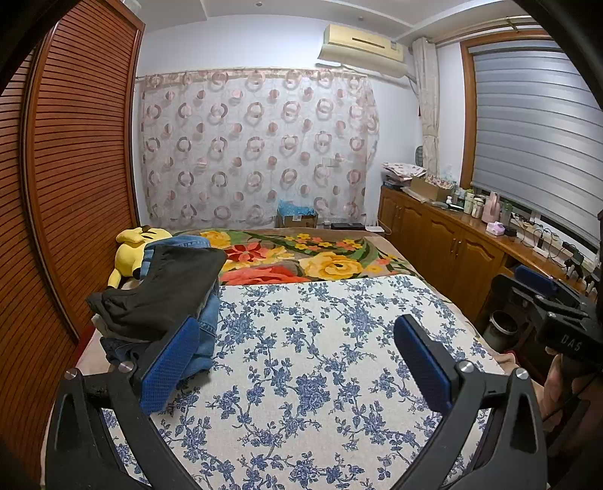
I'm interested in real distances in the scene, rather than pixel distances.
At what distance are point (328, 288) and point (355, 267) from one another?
71.2 centimetres

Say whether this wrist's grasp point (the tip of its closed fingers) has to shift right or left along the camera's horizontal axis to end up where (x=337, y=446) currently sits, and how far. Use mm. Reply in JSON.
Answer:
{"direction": "right", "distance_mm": 51}

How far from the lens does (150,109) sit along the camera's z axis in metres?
1.522

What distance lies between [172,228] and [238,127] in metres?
1.156

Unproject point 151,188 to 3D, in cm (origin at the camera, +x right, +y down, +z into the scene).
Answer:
(-137.3, -63.2, 186.8)

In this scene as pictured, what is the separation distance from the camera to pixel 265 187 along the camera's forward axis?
209.5 centimetres

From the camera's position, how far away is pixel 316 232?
1.573 meters

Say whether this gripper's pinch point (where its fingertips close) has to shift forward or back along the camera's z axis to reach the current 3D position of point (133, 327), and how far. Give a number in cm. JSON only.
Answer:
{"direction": "forward", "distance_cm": 7.1}

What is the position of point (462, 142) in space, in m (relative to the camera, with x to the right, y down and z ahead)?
(1.479, -0.991, 1.494)

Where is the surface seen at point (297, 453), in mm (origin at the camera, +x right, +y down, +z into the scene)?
(3, 233, 199)

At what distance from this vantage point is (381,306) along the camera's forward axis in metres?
0.464

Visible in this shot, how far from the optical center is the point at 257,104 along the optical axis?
5.720 ft

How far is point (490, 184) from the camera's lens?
1342 millimetres

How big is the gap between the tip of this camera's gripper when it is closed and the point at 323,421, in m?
0.214

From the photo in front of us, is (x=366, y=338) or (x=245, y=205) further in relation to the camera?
(x=245, y=205)

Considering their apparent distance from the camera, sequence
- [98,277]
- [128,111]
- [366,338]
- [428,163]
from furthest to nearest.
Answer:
[428,163]
[128,111]
[98,277]
[366,338]

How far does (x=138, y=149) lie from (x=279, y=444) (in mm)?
2374

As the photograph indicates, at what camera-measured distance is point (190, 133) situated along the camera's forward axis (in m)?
1.736

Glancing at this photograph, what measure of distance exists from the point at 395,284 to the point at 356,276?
0.558 metres

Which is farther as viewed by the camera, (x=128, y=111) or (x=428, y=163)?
(x=428, y=163)

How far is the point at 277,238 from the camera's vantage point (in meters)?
1.444

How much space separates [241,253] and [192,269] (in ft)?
3.032

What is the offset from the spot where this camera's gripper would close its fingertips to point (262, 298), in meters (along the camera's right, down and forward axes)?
(-0.066, 0.056, 0.341)

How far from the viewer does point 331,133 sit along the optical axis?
1.955m

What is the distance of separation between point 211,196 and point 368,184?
1553 millimetres

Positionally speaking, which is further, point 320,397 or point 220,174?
point 220,174

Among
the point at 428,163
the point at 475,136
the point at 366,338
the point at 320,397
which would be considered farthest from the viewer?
the point at 428,163
